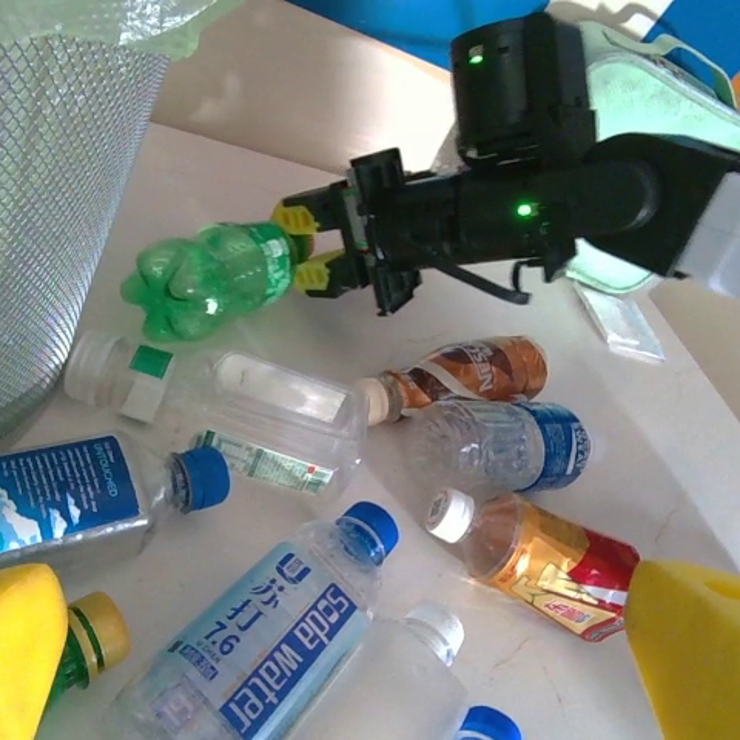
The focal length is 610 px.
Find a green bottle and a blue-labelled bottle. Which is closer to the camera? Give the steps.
Green bottle: pixel (218, 276), depth: about 36.1 cm
Blue-labelled bottle: pixel (242, 671), depth: about 23.0 cm
Compare the depths: 23.0 < 36.1
Closer: blue-labelled bottle
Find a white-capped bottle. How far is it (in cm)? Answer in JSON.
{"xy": [396, 689], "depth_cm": 25.5}
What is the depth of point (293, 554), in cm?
27.5
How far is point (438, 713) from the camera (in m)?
0.258
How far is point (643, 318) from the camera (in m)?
0.743
